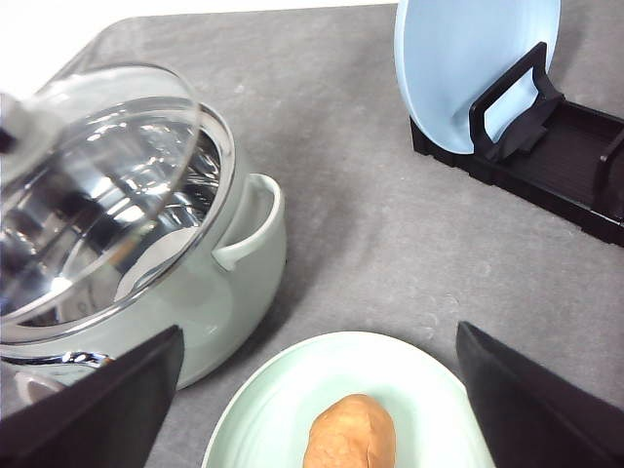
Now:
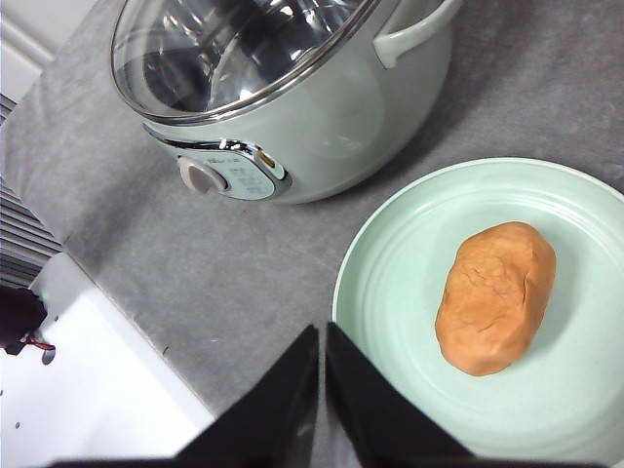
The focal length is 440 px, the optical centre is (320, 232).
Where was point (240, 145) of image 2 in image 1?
[85, 356]
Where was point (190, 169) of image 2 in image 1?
[30, 383]
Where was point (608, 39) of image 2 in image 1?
[403, 225]
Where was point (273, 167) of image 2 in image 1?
hidden
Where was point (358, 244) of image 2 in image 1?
[218, 435]
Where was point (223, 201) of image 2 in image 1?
hidden
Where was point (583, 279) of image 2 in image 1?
[420, 436]
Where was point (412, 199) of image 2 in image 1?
[268, 379]
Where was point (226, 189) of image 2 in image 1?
hidden
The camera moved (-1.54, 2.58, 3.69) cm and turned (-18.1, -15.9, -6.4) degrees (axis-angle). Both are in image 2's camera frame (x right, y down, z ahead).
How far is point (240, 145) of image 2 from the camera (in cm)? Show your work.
In image 1: (85, 356)
Lens distortion: small
Without the rotation = (85, 356) rotated by (18.1, 15.9, 6.4) degrees = (226, 191)
Disparity in y = 191 − 145 = 46 px
Pixels from centre = 191 − 232 = -41 px
Depth = (focal length × move down − pixels from centre × move ahead) / disparity = (440 × 2.58 − (-41) × 3.69) / 46 = (1135.2 − (-151.29)) / 46 = 1286.49 / 46 = 28.0 cm
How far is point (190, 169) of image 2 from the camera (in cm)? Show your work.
In image 1: (30, 383)
Lens distortion: small
Without the rotation = (30, 383) rotated by (18.1, 15.9, 6.4) degrees = (184, 207)
Disparity in y = 207 − 169 = 38 px
Pixels from centre = 207 − 232 = -25 px
Depth = (focal length × move down − pixels from centre × move ahead) / disparity = (440 × 2.58 − (-25) × 3.69) / 38 = (1135.2 − (-92.25)) / 38 = 1227.45 / 38 = 32.3 cm
